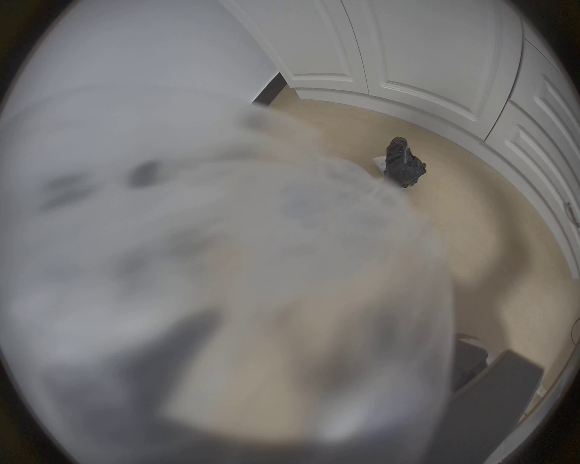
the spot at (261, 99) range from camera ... 0.706 m.
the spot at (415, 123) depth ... 0.373 m.
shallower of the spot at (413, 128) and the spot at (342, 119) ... The spot at (413, 128).
